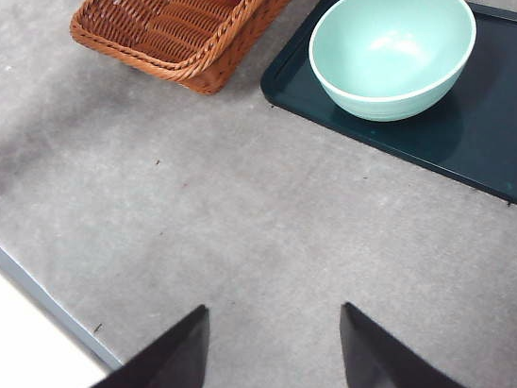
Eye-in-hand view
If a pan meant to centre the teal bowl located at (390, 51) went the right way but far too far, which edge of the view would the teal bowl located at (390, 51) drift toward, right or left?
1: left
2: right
1
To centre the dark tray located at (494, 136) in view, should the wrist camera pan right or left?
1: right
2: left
1
